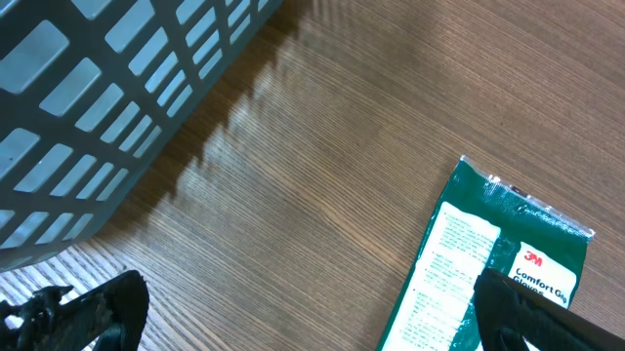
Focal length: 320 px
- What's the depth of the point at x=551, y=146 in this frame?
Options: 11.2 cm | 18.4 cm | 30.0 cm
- 30.0 cm
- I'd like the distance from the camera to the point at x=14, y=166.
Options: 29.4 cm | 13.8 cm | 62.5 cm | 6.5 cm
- 13.8 cm
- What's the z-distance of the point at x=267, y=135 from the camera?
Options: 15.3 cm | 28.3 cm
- 28.3 cm
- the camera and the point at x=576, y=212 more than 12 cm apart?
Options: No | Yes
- Yes
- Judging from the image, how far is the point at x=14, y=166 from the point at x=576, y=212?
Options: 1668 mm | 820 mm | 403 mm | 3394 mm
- 403 mm
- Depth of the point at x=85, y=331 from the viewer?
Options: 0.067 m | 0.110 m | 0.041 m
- 0.067 m
